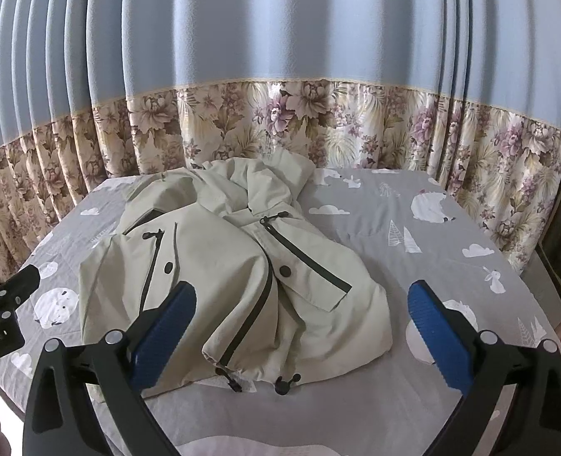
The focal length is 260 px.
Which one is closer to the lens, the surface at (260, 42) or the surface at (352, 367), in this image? surface at (352, 367)
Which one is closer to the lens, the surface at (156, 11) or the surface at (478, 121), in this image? surface at (156, 11)
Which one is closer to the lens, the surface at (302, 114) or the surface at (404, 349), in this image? surface at (404, 349)
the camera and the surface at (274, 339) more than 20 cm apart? Yes
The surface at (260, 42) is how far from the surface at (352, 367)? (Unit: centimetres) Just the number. 75.0
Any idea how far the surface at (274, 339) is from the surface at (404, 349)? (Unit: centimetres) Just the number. 15.3
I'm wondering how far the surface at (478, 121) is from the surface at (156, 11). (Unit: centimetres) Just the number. 106.5
